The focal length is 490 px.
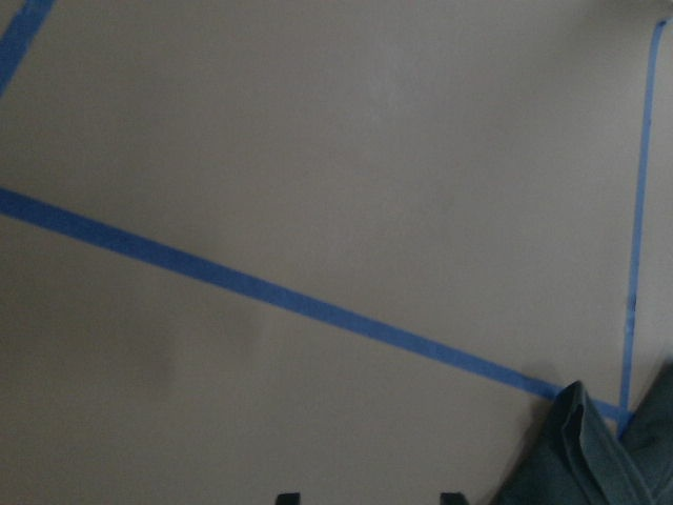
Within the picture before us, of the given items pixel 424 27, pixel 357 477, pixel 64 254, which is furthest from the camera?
pixel 424 27

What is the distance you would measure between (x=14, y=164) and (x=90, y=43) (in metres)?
0.064

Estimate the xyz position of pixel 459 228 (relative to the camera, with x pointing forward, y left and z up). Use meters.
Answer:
(0.295, -0.073, 0.016)

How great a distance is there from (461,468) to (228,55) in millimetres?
251

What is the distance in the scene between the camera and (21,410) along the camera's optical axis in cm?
18.4

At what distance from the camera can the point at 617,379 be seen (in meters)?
0.344

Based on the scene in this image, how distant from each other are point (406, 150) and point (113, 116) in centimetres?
15.6

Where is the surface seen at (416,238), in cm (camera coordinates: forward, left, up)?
(28.0, -4.6, 1.0)

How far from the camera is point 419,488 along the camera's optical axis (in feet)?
0.844

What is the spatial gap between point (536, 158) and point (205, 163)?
22.4 cm

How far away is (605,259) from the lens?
13.95 inches

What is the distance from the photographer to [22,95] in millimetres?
199

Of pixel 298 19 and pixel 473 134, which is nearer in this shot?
pixel 298 19

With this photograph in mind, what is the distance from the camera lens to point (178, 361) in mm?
212

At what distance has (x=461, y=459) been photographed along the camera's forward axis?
0.271 m

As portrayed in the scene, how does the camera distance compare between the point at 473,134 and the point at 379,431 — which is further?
the point at 473,134

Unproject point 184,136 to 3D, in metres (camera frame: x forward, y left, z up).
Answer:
(0.227, 0.071, 0.055)

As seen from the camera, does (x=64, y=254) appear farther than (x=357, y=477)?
No

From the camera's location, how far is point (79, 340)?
19.6 cm

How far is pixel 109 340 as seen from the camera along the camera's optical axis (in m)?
0.201

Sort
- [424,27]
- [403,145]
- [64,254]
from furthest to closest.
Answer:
[424,27] > [403,145] > [64,254]

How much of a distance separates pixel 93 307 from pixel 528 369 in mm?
248

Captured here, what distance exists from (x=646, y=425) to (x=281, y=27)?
36.0 cm
